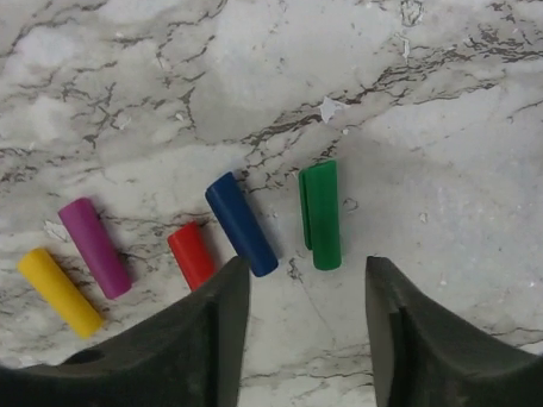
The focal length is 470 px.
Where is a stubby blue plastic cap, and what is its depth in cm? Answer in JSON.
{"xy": [225, 199], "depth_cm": 17.3}
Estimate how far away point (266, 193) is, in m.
0.182
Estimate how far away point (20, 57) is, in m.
0.171
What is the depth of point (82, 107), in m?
0.176
